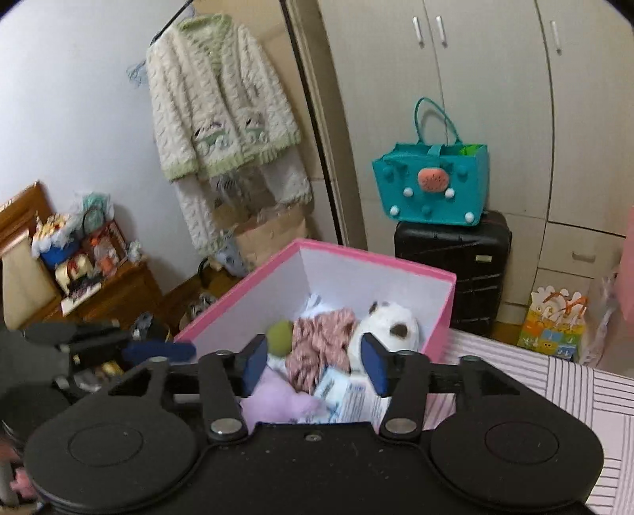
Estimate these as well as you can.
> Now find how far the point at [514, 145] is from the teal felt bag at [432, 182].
321 millimetres
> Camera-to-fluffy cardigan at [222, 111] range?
885 millimetres
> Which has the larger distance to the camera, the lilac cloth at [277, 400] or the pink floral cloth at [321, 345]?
the pink floral cloth
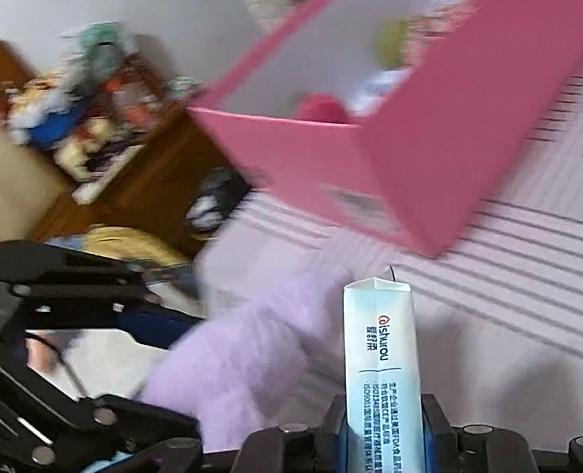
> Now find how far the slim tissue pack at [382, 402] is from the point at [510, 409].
117 millimetres
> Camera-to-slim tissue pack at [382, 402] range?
125 millimetres
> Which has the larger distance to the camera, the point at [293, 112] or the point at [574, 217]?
the point at [293, 112]
